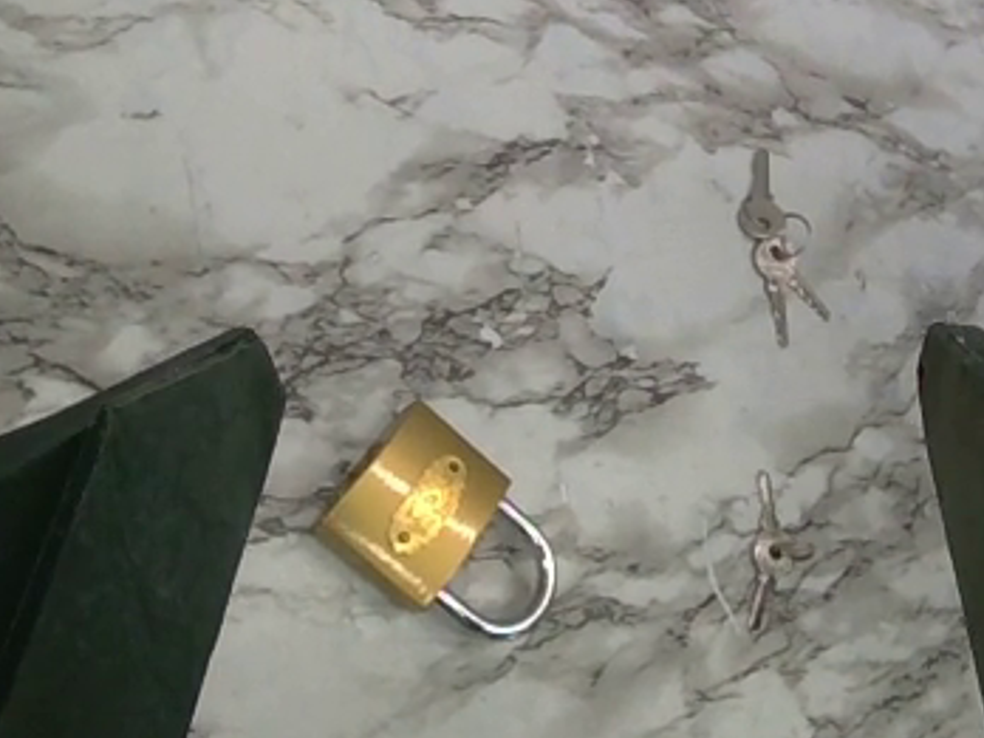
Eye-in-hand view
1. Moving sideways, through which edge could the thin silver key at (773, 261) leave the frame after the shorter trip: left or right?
right
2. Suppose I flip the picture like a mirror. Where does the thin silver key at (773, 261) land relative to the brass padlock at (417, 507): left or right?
left
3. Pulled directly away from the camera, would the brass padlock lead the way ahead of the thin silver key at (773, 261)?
no
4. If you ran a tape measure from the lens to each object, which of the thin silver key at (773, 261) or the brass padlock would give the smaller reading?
the brass padlock
